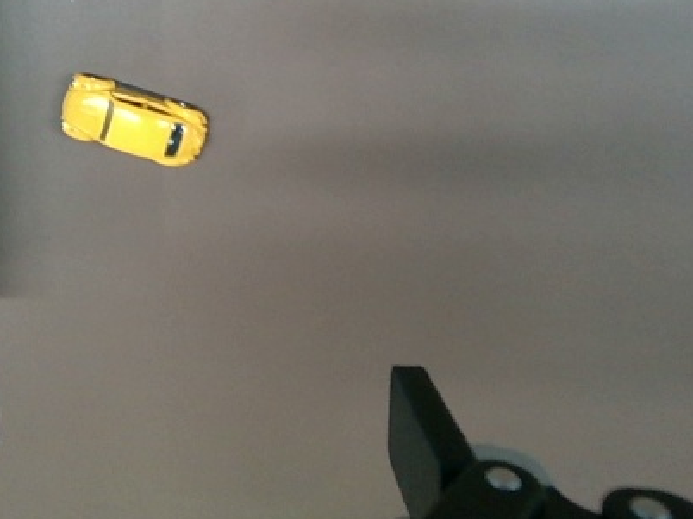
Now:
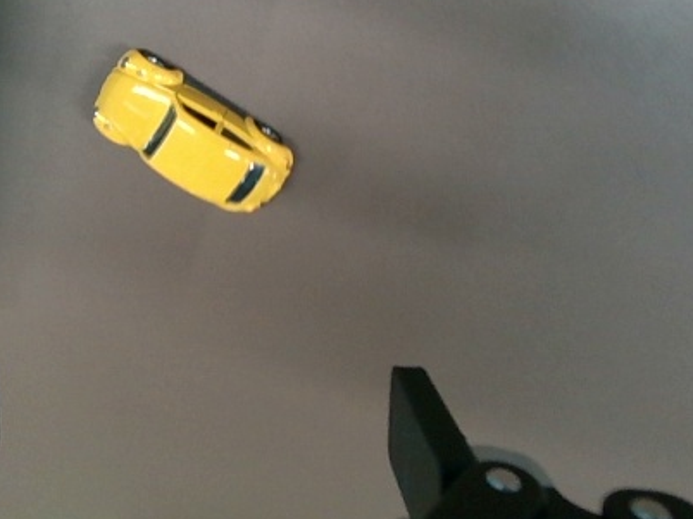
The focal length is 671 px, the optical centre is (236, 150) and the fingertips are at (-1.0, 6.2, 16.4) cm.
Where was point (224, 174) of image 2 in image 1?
[157, 137]
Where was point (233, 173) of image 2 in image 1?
[163, 135]
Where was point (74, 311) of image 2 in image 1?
[87, 283]
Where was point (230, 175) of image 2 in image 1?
[161, 137]
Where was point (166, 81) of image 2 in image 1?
[103, 87]
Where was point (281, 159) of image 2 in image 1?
[196, 119]
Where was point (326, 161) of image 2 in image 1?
[233, 117]
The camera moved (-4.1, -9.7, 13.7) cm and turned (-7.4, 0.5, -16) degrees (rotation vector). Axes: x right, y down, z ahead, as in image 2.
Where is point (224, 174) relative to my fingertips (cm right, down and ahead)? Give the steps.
In image 1: (157, 137)
Lens distortion: small
With the camera's turn undone = (157, 137) rotated by (7.4, -0.5, 16) degrees = (169, 28)
Shift in y = 28 - 174 = -146 px
Pixels from centre = 28 - 150 = -122 px
Depth = (focal length * move down - pixels from centre * move ahead) / shift = (671 * (-9.7) - (-122) * 13.7) / (-146) = (-6508.7 - (-1671.4)) / (-146) = -4837.3 / (-146) = 33.1 cm
Right of the camera = (x - centre x) * depth / focal length = (224 - 236) * 33.1 / 671 = -0.6 cm
Down from the camera = (y - centre y) * depth / focal length = (174 - 150) * 33.1 / 671 = 1.2 cm
From the fingertips = (right, down, depth) - fingertips = (-0.6, 1.2, 33.1) - (-1.0, 6.2, 16.4) = (0.4, -5.0, 16.7) cm
Between the fingers? no
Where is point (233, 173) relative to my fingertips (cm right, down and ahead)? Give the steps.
In image 1: (163, 135)
Lens distortion: small
With the camera's turn undone = (163, 135) rotated by (7.4, -0.5, 16) degrees = (175, 28)
Shift in y = 28 - 173 = -145 px
Pixels from centre = 28 - 150 = -122 px
Depth = (focal length * move down - pixels from centre * move ahead) / shift = (671 * (-9.7) - (-122) * 13.7) / (-145) = (-6508.7 - (-1671.4)) / (-145) = -4837.3 / (-145) = 33.4 cm
Right of the camera = (x - centre x) * depth / focal length = (233 - 236) * 33.4 / 671 = -0.1 cm
Down from the camera = (y - centre y) * depth / focal length = (173 - 150) * 33.4 / 671 = 1.1 cm
From the fingertips = (right, down, depth) - fingertips = (-0.1, 1.1, 33.4) - (-1.0, 6.2, 16.4) = (0.9, -5.1, 17.0) cm
Between the fingers? no
